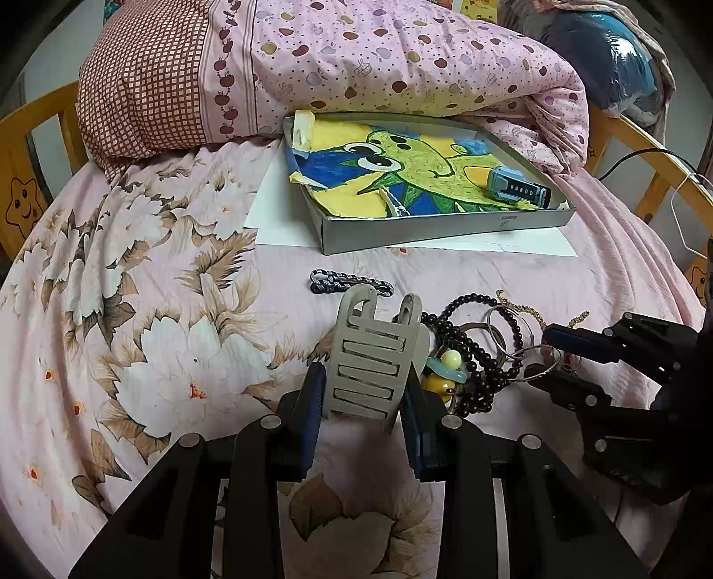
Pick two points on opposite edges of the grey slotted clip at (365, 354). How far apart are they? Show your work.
Actual size ≈ 3.0 cm
Endpoints: (332, 348), (411, 363)
Size in the image = √((411 − 332)² + (363 − 348)²) = 80 px
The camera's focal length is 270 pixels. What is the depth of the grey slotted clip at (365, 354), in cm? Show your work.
Depth = focal length × actual size / size in the image = 270 × 3.0 / 80 = 10.1 cm
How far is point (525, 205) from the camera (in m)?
0.282
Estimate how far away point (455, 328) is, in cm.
16.2
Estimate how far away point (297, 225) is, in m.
0.224
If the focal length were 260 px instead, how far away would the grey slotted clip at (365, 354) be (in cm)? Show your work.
Depth = focal length × actual size / size in the image = 260 × 3.0 / 80 = 9.8 cm
